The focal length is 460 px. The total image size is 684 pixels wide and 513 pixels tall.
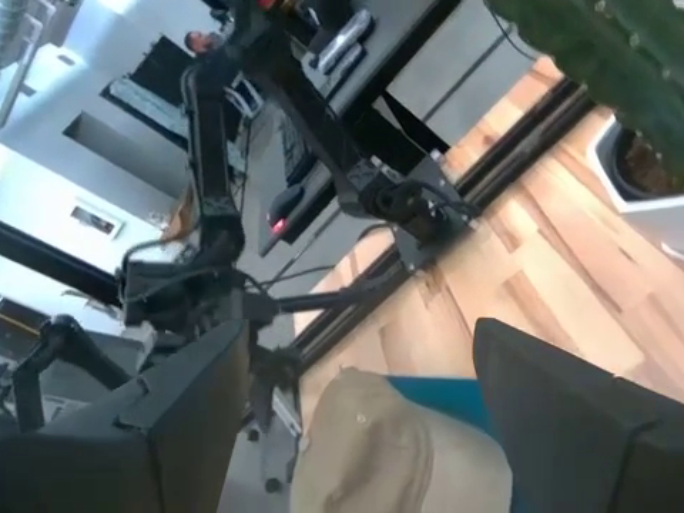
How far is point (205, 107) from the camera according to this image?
526 millimetres

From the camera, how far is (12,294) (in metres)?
4.536

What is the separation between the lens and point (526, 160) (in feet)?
2.113

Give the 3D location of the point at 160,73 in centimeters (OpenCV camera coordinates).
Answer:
(-212.2, -213.9, 529.3)

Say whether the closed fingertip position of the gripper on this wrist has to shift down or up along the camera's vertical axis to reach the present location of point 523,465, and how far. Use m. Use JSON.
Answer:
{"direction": "down", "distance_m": 0.020}

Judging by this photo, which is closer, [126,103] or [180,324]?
[180,324]

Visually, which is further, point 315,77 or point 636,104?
point 315,77

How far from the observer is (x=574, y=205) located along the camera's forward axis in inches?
21.87

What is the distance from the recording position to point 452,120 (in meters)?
2.581

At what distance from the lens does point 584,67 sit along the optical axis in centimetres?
29.2

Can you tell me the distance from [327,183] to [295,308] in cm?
39.1

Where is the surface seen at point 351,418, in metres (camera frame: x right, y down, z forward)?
(0.008, 0.151, 0.431)

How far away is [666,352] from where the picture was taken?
0.405 metres

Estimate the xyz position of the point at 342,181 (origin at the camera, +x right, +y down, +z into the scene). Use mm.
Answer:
(0, -104, 644)

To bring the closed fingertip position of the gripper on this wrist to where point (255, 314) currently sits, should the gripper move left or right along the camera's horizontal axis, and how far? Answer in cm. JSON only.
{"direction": "left", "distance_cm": 9.9}

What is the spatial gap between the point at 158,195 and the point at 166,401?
601.7 centimetres

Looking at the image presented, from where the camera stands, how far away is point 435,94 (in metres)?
2.891

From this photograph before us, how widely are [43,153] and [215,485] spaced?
6093 millimetres

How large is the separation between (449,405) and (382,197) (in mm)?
289

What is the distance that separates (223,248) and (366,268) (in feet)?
1.072

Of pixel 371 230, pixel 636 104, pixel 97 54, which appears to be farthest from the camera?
pixel 97 54

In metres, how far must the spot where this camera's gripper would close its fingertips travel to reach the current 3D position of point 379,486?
0.346

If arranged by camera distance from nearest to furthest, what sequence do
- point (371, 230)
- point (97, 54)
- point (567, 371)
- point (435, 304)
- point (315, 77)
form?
point (567, 371)
point (435, 304)
point (371, 230)
point (315, 77)
point (97, 54)

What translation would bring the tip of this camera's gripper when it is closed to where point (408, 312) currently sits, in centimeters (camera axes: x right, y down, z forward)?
(9.2, 6.5, 58.3)

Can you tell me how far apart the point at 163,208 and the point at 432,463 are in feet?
18.874

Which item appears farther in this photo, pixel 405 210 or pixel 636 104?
pixel 405 210

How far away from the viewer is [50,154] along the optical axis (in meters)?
5.059
